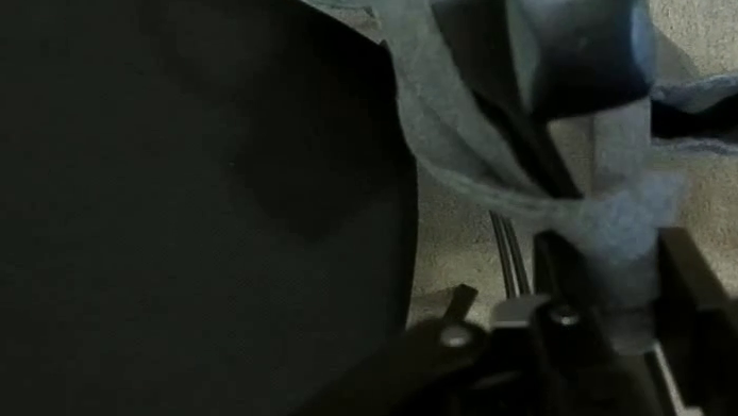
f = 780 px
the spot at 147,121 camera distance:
602 mm
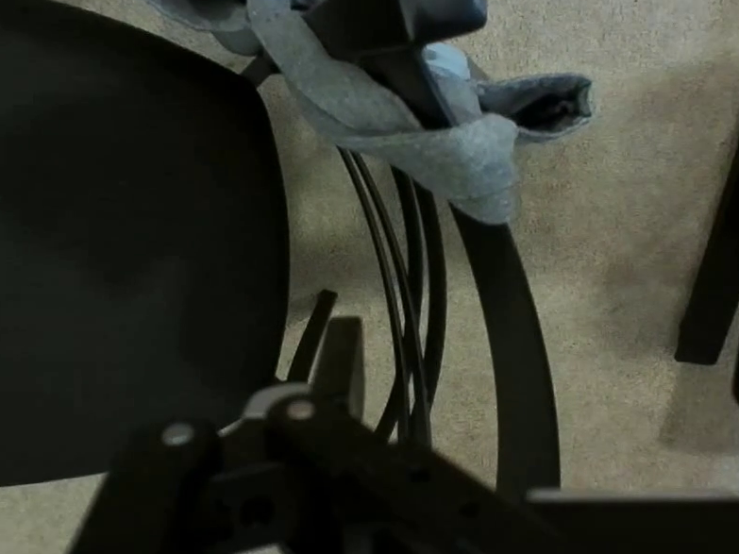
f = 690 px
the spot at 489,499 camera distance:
86 mm
